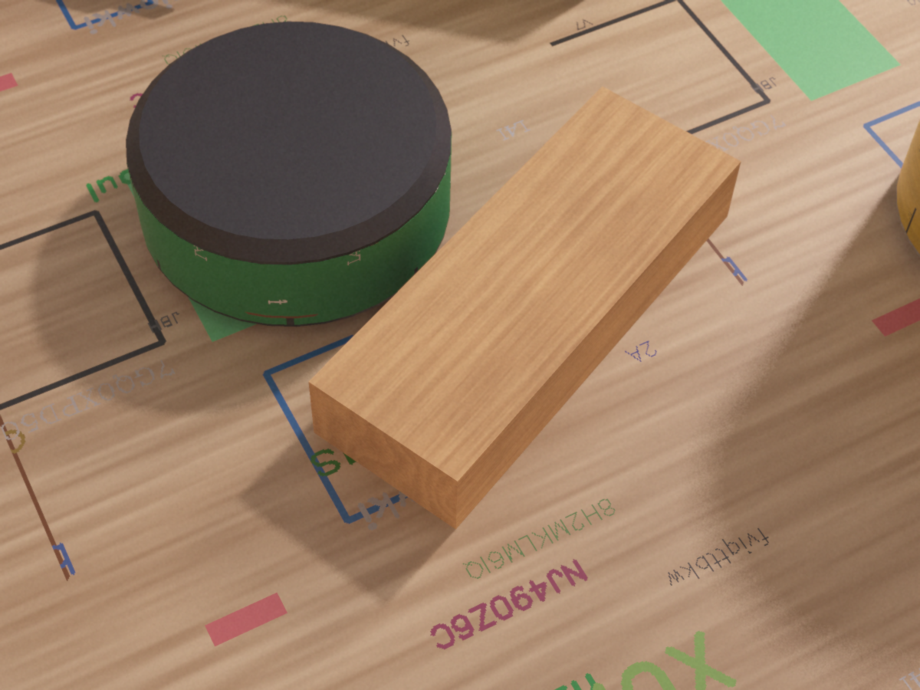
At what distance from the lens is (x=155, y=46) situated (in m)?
0.470

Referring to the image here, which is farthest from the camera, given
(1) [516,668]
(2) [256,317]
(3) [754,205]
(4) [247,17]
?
(4) [247,17]

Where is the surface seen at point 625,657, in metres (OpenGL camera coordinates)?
(0.038, -0.072, -0.359)

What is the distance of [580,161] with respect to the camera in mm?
416

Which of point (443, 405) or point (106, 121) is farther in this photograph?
point (106, 121)

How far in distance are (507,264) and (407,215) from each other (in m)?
0.028

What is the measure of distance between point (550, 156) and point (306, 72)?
6.9cm

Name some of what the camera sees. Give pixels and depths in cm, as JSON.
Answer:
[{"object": "can", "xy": [291, 172], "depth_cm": 39.6}]

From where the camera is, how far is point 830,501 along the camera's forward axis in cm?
38.4

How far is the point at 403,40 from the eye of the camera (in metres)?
0.474

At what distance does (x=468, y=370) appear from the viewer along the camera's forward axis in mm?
377

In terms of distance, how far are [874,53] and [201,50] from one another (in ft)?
0.667

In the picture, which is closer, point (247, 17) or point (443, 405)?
point (443, 405)

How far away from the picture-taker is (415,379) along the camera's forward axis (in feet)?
1.230

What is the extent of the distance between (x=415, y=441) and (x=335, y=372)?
0.028 meters

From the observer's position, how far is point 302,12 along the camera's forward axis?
48.0 cm

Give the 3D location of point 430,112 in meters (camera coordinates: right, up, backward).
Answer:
(-0.008, 0.061, -0.409)

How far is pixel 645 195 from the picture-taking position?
410mm
